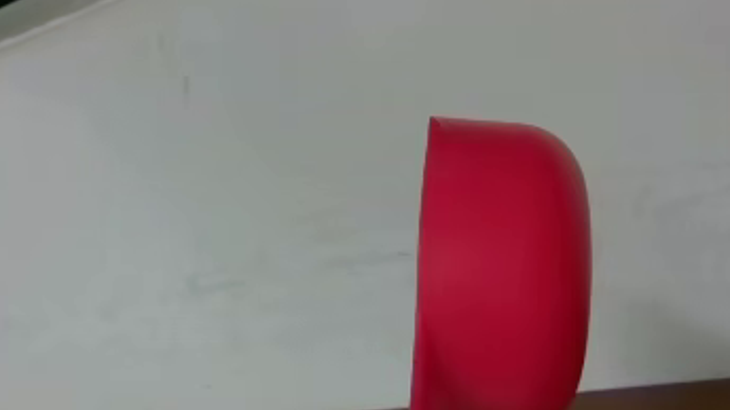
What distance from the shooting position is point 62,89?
0.52 m

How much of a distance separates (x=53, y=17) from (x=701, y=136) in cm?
43.3

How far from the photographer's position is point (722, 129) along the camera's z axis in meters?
0.38

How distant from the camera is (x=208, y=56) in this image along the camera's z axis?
0.47 m

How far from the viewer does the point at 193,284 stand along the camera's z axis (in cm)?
56.1

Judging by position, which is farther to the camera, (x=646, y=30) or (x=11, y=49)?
(x=11, y=49)

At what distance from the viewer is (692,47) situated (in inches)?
14.32

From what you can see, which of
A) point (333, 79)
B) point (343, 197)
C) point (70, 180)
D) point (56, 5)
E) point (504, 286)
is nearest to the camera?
point (504, 286)

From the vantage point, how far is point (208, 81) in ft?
1.56

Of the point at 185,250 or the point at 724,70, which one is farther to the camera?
the point at 185,250

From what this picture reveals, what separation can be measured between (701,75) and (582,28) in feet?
0.23

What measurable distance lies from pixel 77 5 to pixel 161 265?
200 mm

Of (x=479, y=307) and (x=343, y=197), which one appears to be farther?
(x=343, y=197)

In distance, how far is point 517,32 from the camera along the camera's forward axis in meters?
0.39

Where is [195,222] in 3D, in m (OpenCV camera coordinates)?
(-0.127, 0.015, 0.531)

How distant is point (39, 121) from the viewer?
1.768 feet

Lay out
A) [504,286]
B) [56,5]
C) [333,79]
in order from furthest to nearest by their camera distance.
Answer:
[56,5] → [333,79] → [504,286]

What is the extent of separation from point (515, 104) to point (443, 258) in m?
0.33

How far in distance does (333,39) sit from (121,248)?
263mm

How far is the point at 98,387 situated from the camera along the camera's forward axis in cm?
66.7

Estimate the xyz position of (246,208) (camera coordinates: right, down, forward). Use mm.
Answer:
(-85, 3, 509)

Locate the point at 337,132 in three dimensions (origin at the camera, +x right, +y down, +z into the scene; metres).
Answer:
(-0.017, -0.047, 0.458)

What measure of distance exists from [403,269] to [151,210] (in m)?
0.20
